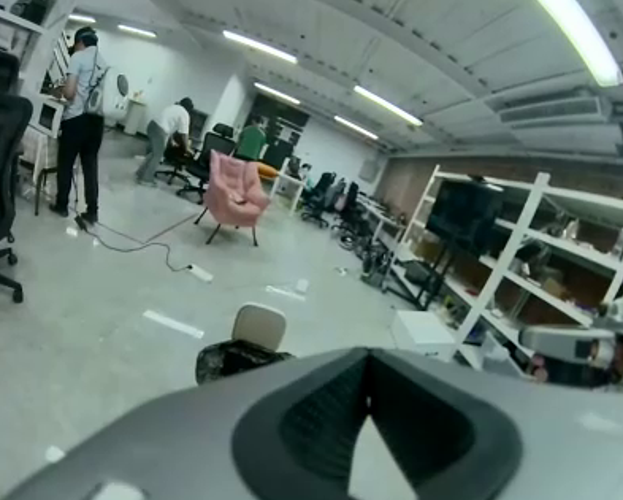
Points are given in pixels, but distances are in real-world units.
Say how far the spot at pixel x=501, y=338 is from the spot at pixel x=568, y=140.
7.2 feet.

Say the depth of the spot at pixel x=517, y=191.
6.0 feet.

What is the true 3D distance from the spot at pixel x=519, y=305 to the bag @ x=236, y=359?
8.7 feet.

